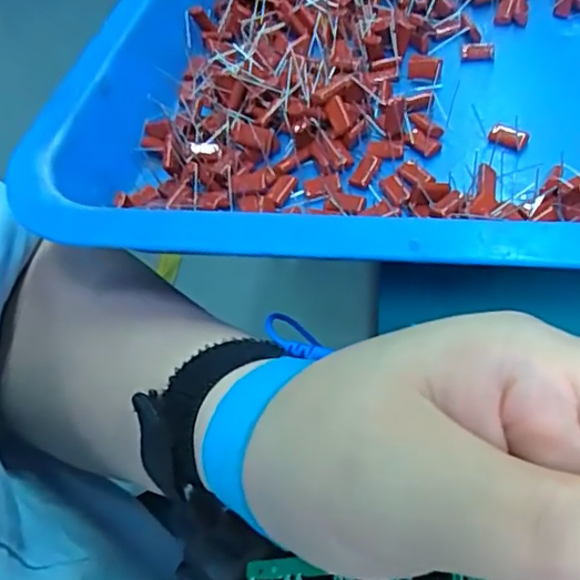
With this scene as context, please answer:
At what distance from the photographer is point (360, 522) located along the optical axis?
115 millimetres

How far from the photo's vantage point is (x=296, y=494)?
127 mm

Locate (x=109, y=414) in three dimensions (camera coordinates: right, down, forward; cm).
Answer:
(-5.9, 4.4, 22.7)

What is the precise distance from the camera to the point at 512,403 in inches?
4.57

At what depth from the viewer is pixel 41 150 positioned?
25.7 centimetres

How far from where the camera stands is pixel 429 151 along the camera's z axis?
259 mm

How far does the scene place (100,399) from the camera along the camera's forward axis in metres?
0.23

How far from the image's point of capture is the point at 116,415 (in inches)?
8.85

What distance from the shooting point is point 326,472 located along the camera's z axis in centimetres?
12.1

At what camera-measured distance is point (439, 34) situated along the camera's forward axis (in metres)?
0.30
